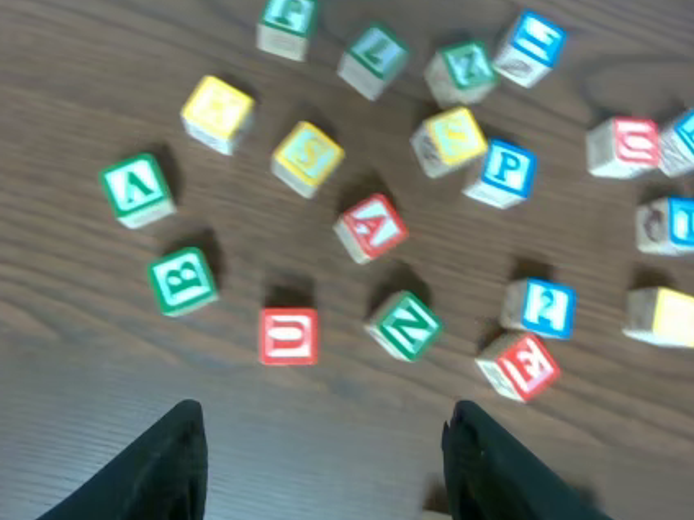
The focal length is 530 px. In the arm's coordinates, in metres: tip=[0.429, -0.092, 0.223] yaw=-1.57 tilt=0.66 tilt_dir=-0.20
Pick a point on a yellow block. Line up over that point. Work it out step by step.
Yellow block: at (454, 130)
Spot straight below the gripper: (260, 371)
Error right in the image ≈ 0.112 m
Error up in the image ≈ 0.146 m
Image right, in the arm's axes = (cos(yaw), sin(yaw)) = (cos(-1.57), sin(-1.57)) = (0.001, -1.000)
Image up, in the arm's axes = (-sin(yaw), cos(yaw)) = (1.000, 0.001)
Move = error right · image right + error up · image up = 0.112 · (0.001, -1.000) + 0.146 · (1.000, 0.001) = (0.146, -0.112) m
Goal = tip + move = (0.429, -0.092) + (0.146, -0.112) = (0.575, -0.204) m
Distance to move = √(0.146² + (-0.112)²) = 0.184 m
Lined up to begin with (within 0.02 m)? 0.184 ≥ 0.02, so no
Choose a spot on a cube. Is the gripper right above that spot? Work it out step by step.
Cube: at (308, 154)
Spot straight below the gripper: (260, 371)
Error right in the image ≈ 0.023 m
Error up in the image ≈ 0.125 m
Image right, in the arm's axes = (cos(yaw), sin(yaw)) = (cos(-1.57), sin(-1.57)) = (0.001, -1.000)
Image up, in the arm's axes = (-sin(yaw), cos(yaw)) = (1.000, 0.001)
Move = error right · image right + error up · image up = 0.023 · (0.001, -1.000) + 0.125 · (1.000, 0.001) = (0.125, -0.023) m
Goal = tip + move = (0.429, -0.092) + (0.125, -0.023) = (0.554, -0.115) m
Distance to move = √(0.125² + (-0.023)²) = 0.127 m
Lined up (within 0.02 m)? 0.127 ≥ 0.02, so no
